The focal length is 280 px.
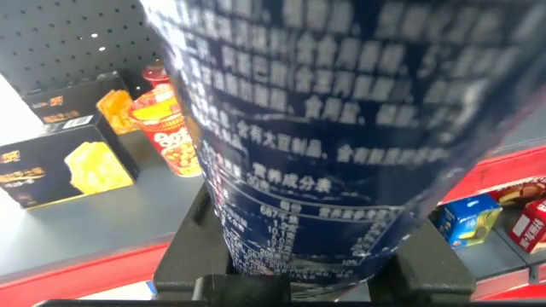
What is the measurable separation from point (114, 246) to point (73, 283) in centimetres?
5.3

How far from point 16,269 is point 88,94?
10.19 inches

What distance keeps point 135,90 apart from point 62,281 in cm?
31.1

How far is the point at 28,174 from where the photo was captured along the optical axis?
0.35 metres

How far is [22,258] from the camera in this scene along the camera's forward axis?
0.32 m

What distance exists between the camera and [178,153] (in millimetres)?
350

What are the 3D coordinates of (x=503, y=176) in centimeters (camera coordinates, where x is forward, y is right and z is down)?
(34.0, 28.3, 2.7)

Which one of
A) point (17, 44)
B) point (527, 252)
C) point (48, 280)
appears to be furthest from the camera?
point (527, 252)

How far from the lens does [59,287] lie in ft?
0.98

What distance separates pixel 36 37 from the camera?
0.41 m

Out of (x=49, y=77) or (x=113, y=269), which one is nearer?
(x=113, y=269)

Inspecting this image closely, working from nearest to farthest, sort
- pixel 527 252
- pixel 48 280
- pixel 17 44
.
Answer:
1. pixel 48 280
2. pixel 17 44
3. pixel 527 252

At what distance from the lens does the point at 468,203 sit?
2.019 ft

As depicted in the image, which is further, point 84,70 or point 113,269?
point 84,70

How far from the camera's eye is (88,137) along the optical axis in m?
0.33

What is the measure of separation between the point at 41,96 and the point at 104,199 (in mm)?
203

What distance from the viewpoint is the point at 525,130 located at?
0.36 m

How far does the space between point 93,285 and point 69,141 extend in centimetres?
16.9

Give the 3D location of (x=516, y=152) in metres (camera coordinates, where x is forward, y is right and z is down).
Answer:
(0.340, 0.298, -0.003)

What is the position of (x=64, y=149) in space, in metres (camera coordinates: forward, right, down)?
(0.338, -0.253, -0.006)

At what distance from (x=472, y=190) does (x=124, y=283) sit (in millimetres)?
423

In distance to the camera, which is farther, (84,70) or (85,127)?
(84,70)

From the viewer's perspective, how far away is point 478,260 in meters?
0.64
